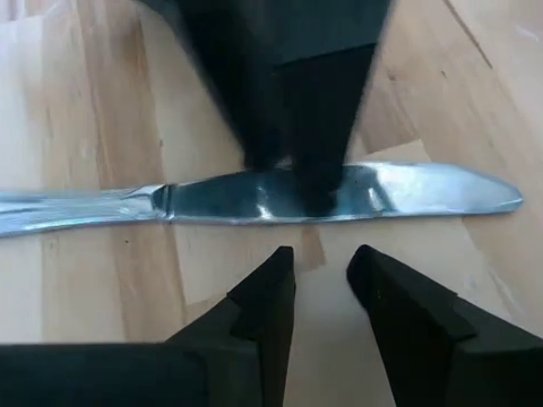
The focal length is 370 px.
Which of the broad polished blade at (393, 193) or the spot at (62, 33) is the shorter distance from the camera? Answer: the broad polished blade at (393, 193)
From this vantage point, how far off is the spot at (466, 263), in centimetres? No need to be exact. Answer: 10 centimetres
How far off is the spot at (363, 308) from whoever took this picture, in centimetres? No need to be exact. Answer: 10 centimetres
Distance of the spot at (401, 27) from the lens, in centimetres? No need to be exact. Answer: 13 centimetres
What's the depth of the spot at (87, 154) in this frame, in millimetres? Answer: 124 millimetres
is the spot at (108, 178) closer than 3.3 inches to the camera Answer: no
